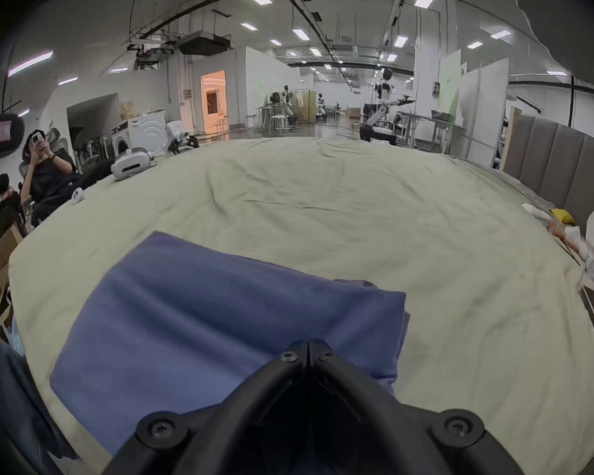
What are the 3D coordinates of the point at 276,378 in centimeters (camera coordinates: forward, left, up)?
(6.7, 0.9, -5.2)

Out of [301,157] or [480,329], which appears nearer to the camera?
[480,329]

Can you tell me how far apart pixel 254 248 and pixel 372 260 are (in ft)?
0.415

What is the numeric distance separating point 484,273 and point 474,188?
1.340ft

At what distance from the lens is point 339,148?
27.73 inches

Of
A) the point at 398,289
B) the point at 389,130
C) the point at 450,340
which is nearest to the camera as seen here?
the point at 450,340

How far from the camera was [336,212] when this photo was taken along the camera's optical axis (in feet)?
0.956

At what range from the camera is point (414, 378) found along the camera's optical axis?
0.342 ft

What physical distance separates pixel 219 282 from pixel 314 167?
0.411 meters

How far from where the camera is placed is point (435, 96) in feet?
12.329

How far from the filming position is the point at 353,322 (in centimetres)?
11.3

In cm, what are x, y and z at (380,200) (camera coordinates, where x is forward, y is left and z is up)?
(32.9, -13.8, 6.4)

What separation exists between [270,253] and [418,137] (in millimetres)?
5448

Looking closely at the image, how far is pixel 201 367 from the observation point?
10.6 cm

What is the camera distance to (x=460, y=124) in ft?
7.992

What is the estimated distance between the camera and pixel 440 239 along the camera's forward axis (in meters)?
0.235

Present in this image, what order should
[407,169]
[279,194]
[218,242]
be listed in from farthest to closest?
[407,169] → [279,194] → [218,242]

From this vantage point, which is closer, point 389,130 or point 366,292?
point 366,292

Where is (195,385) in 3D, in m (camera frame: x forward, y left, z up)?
(0.099, 0.065, -0.089)

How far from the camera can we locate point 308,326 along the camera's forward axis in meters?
0.116

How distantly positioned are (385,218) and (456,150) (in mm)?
4030

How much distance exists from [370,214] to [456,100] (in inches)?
154.70

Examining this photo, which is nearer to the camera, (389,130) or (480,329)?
(480,329)
